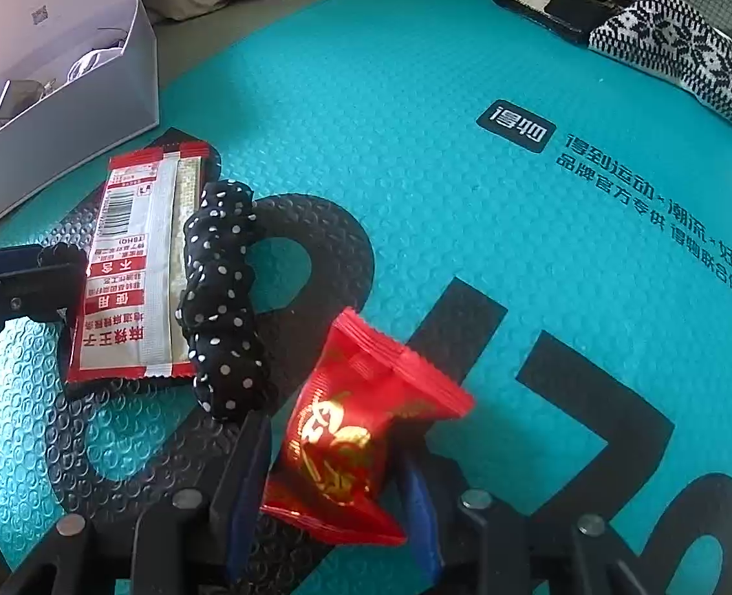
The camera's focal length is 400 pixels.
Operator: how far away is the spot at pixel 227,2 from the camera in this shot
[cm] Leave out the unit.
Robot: 36.2
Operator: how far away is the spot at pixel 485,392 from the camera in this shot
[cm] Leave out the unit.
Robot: 13.2
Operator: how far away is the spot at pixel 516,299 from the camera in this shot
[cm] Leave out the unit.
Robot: 14.8
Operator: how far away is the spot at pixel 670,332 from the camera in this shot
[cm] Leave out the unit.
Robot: 13.7
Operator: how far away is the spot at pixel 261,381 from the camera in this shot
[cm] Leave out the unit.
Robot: 12.8
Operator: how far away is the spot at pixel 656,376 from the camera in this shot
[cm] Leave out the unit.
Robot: 12.9
